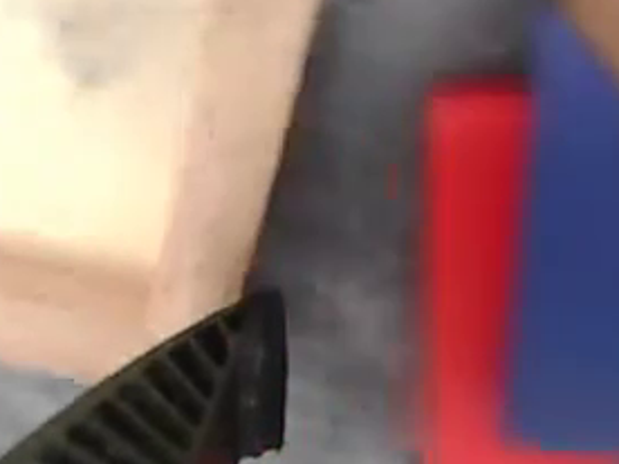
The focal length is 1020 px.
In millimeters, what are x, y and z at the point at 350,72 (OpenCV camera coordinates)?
(5, -18, 113)

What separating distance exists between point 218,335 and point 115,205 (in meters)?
0.020

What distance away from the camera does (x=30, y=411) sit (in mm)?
133

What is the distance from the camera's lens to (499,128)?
0.106 m

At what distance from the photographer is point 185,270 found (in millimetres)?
115

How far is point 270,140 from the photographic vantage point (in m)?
0.108

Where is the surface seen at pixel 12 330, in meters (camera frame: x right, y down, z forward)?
(-0.034, 0.011, 0.117)

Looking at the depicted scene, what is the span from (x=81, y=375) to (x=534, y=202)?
0.181 feet

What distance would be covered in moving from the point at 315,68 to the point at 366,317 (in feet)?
0.107

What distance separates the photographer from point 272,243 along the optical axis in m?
0.122

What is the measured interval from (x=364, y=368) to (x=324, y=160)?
0.029 metres

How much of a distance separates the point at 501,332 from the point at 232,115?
0.039 meters

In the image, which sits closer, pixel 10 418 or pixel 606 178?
pixel 606 178

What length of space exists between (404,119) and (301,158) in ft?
0.042

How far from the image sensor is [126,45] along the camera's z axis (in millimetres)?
110

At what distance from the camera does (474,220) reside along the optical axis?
111mm

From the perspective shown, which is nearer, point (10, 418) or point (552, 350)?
point (552, 350)

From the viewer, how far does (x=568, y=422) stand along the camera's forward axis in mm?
113

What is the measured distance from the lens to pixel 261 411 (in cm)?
11.4

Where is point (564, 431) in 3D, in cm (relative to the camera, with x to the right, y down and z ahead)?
(2.8, 2.2, 11.4)
